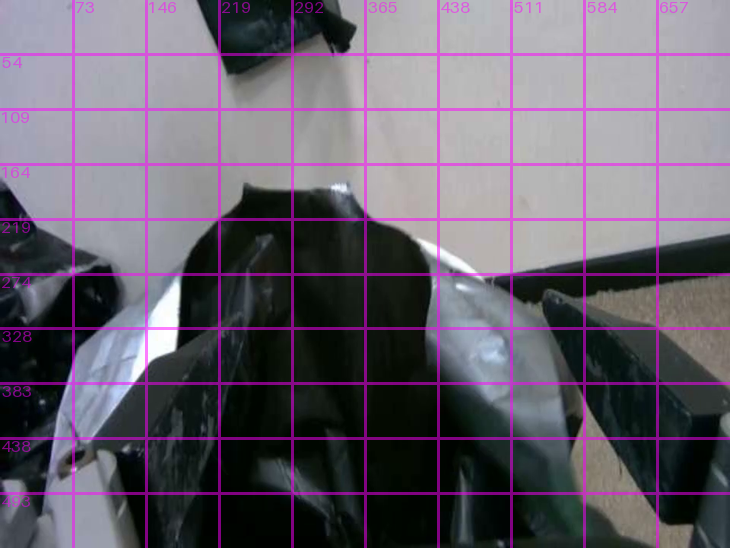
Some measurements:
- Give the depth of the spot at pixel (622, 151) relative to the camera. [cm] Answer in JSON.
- {"answer_cm": 51.1}
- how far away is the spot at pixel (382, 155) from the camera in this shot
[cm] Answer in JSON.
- {"answer_cm": 54.9}
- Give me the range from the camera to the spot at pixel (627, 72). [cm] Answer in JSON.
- {"answer_cm": 45.9}
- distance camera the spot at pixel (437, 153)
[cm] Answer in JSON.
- {"answer_cm": 54.0}
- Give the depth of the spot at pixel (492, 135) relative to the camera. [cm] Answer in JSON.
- {"answer_cm": 51.8}
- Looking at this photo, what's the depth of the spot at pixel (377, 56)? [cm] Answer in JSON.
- {"answer_cm": 47.7}
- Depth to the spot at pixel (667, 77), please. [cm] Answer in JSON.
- {"answer_cm": 45.8}
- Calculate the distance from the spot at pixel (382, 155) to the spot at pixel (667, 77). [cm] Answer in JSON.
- {"answer_cm": 36.8}
